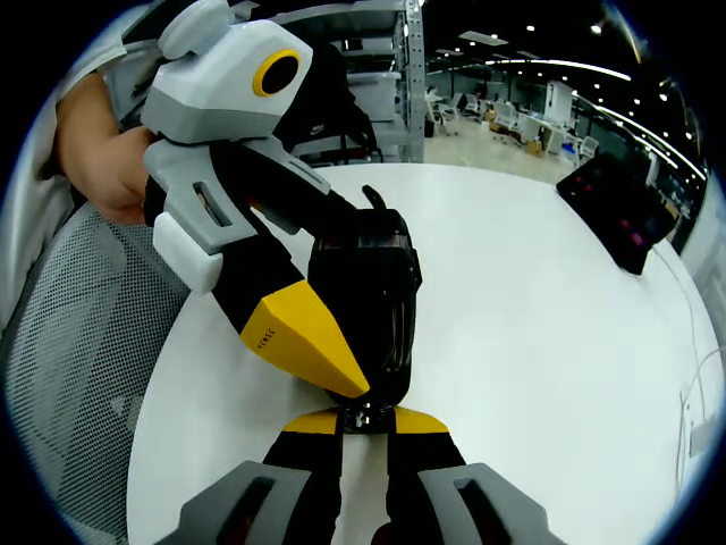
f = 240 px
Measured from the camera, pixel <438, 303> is 19cm away.
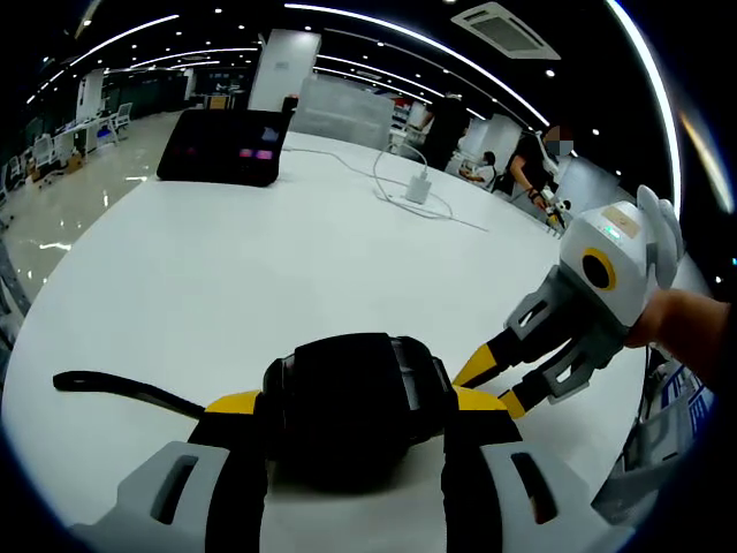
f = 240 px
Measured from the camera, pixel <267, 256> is 24cm away.
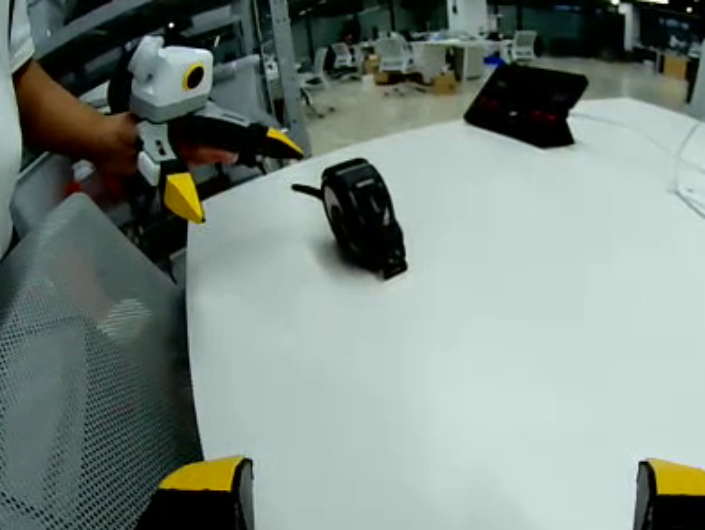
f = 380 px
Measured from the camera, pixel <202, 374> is 29cm away.
